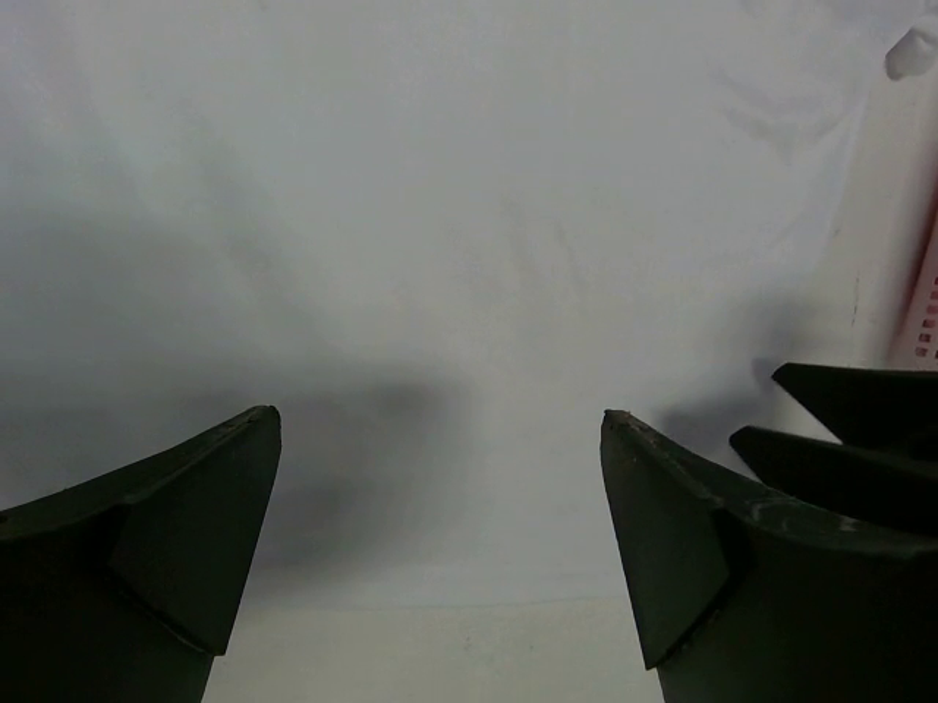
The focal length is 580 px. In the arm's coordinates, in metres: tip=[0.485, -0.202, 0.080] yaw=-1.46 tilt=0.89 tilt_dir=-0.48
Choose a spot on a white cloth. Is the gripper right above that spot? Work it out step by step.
White cloth: pixel (444, 227)
Going straight down, the gripper lands at: (341, 377)
Offset right in the picture ≈ 0.041 m
Offset up in the picture ≈ 0.052 m
Picture right, in the arm's axes = (cos(yaw), sin(yaw)) = (cos(-1.46), sin(-1.46)) = (0.111, -0.994)
Picture up, in the arm's axes = (-sin(yaw), cos(yaw)) = (0.994, 0.111)
Move = offset right × picture right + offset up × picture up = 0.041 × (0.111, -0.994) + 0.052 × (0.994, 0.111) = (0.056, -0.035) m
Target = tip + move = (0.485, -0.202) + (0.056, -0.035) = (0.541, -0.237) m
Distance to move = √(0.056² + (-0.035)²) = 0.066 m
Lined up (within 0.02 m)? 0.066 ≥ 0.02, so no
